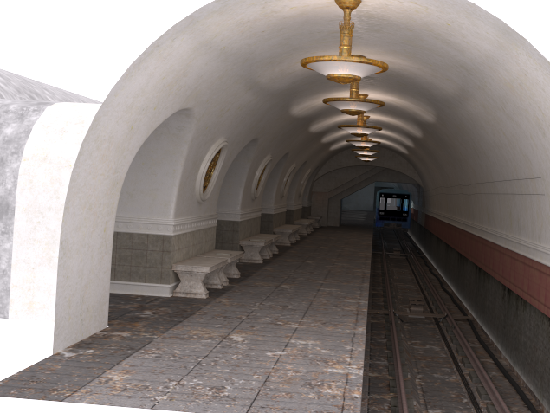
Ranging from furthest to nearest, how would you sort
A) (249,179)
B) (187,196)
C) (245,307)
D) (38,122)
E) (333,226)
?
1. (333,226)
2. (249,179)
3. (187,196)
4. (245,307)
5. (38,122)

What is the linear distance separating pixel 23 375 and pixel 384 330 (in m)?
10.0

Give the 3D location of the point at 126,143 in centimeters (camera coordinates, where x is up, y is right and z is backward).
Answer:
(75, -174, -916)

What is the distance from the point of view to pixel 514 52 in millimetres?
7943

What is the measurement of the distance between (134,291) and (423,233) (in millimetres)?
27698

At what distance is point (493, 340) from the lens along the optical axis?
15.3m

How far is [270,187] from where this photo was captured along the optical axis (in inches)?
949

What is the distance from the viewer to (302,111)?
58.3 ft

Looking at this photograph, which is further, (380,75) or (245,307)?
(380,75)

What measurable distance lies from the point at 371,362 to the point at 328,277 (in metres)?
3.40

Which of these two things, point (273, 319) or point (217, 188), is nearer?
point (273, 319)

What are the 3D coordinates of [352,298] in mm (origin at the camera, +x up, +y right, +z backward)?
(-1576, 1339, -13167)

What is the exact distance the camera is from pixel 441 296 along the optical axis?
2176cm

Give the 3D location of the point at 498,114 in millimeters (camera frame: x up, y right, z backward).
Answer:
(1334, 3247, -10992)

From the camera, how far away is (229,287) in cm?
1367

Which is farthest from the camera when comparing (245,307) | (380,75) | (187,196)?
(380,75)

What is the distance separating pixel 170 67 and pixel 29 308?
3.52 metres

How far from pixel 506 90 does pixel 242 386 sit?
16.8 feet

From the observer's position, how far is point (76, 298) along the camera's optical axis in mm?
8503

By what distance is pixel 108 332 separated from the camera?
9.20m

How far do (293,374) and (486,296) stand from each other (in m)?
9.97

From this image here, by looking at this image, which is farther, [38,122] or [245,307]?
[245,307]

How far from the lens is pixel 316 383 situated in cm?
728
